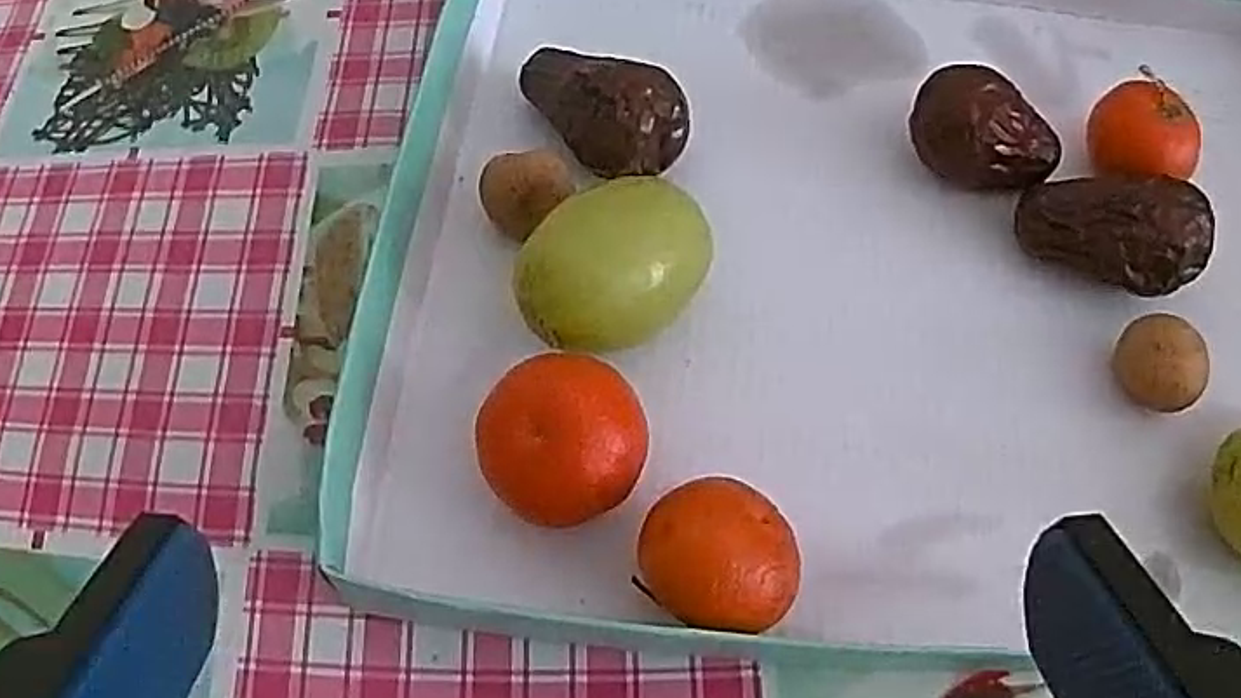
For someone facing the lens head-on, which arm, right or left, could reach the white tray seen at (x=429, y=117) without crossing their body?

Right

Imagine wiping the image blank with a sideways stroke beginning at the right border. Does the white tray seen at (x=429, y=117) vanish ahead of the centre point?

No

